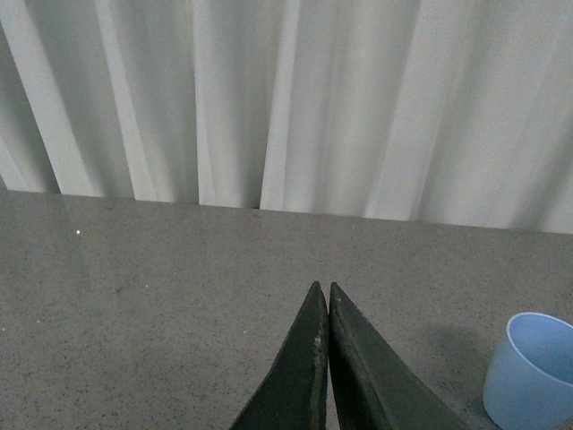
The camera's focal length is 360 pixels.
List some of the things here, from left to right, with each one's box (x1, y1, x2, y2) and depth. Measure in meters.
white curtain: [0, 0, 573, 233]; 0.563 m
light blue cup: [483, 312, 573, 430]; 0.294 m

